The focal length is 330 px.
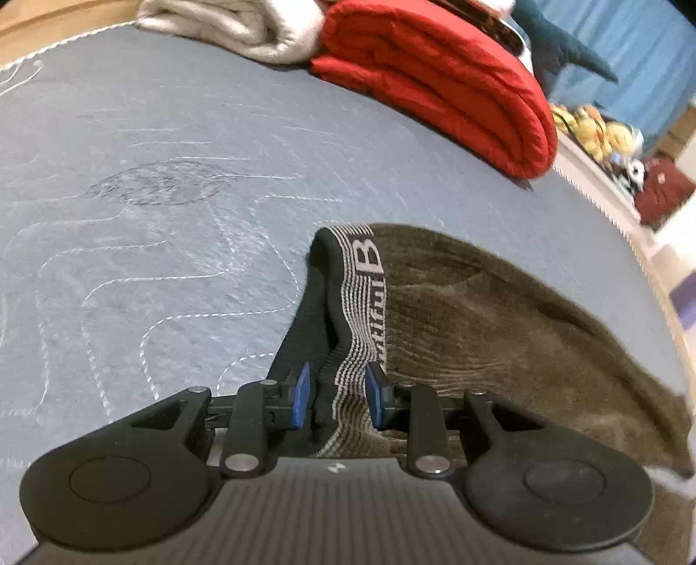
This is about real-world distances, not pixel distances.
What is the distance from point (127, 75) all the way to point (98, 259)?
1.486 feet

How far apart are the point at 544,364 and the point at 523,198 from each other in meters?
0.48

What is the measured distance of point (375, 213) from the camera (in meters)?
0.38

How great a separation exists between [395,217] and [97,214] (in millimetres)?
330

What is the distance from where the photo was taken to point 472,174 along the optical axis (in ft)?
1.89

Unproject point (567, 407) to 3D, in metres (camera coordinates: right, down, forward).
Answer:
(0.235, 0.121, 0.262)

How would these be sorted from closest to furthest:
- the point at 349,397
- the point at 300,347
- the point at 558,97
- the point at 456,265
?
the point at 349,397 < the point at 300,347 < the point at 456,265 < the point at 558,97

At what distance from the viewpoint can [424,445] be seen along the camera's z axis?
68 millimetres

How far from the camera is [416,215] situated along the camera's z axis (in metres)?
0.41

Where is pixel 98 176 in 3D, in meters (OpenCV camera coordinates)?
(-0.253, -0.121, 0.253)

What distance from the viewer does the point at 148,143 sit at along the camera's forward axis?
30.8 cm

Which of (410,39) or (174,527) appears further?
(410,39)

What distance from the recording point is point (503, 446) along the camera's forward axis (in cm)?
6.2

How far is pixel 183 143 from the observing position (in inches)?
13.01

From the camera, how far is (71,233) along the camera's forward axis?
0.678 ft

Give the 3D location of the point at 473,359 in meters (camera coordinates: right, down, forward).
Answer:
(0.115, 0.058, 0.262)

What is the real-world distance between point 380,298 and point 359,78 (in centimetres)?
58.9

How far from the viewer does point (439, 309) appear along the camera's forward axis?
0.27 meters

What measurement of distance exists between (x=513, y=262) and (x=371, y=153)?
0.27 metres

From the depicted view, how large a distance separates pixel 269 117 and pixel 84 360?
0.41 metres

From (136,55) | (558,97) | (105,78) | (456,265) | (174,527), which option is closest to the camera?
(174,527)

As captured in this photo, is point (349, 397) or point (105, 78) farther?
point (105, 78)

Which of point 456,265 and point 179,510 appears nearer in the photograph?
point 179,510
